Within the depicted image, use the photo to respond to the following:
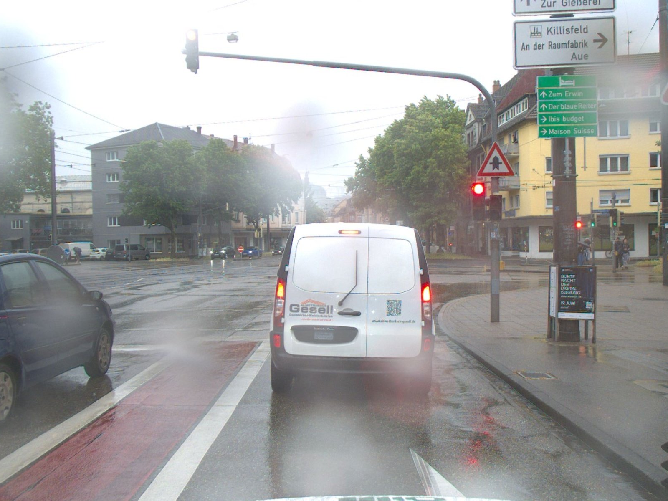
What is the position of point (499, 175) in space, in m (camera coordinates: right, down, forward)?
(3.64, -1.56, 14.65)

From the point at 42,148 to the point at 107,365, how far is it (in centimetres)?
7400

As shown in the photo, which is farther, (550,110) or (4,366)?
(550,110)

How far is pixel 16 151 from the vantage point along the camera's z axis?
240 feet

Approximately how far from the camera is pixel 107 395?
8.30 metres

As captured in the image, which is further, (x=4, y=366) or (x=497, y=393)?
(x=497, y=393)

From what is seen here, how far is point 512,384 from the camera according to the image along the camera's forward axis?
25.5 feet

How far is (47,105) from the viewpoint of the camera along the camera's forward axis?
77.5m

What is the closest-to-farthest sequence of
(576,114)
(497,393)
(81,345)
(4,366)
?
(4,366), (497,393), (81,345), (576,114)

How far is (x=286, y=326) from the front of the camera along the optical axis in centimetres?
690

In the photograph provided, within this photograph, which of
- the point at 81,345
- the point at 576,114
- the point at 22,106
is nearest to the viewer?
the point at 81,345

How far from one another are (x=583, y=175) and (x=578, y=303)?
210 cm

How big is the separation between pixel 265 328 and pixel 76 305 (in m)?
2.19

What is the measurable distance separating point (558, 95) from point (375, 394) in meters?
6.90

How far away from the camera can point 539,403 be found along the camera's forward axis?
6.73 m

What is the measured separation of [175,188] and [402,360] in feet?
242

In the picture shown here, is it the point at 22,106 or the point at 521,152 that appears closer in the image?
the point at 521,152

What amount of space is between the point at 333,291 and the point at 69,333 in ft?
8.93

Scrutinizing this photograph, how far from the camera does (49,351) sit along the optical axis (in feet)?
21.6

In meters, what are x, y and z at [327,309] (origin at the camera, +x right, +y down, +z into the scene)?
(-0.06, 0.57, 6.86)

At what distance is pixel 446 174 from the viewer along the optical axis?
203 feet

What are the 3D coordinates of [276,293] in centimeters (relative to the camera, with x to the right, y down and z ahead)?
(-59, 42, 689)

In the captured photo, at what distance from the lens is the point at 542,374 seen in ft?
26.2
